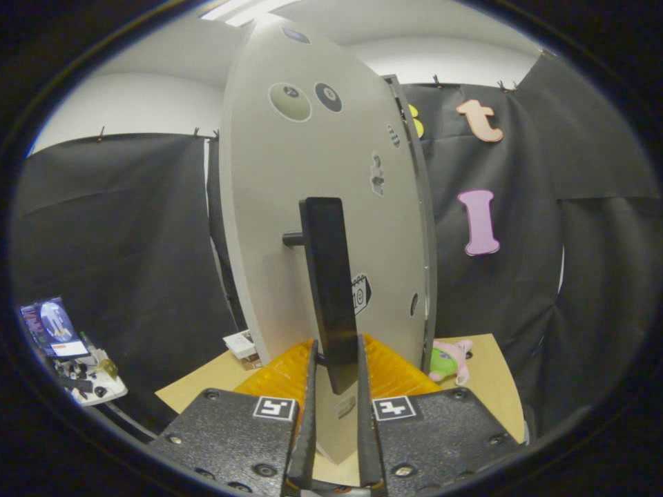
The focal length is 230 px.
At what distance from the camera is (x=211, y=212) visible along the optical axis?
113.0 centimetres

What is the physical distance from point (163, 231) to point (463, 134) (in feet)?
4.962

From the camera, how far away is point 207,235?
1.121m

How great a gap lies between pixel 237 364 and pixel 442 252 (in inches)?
40.42

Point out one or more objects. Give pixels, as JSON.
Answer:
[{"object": "ceiling light panel", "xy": [242, 10]}]

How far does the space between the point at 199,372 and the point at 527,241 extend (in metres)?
1.572

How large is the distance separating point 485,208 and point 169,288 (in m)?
1.529

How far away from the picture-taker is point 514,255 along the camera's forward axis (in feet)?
2.516

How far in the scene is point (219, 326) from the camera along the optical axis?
3.651 feet

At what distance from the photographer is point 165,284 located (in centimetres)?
89.7

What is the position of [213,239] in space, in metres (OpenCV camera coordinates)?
(-0.664, -0.061, 1.150)

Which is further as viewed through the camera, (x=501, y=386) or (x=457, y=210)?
(x=457, y=210)

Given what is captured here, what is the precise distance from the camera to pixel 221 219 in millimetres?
1114

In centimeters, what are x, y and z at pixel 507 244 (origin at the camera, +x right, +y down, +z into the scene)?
(76.7, -3.3, 77.4)

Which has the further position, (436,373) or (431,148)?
(431,148)

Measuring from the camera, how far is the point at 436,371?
52.9cm

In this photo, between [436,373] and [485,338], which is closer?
[436,373]

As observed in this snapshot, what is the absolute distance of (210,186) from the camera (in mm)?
1119
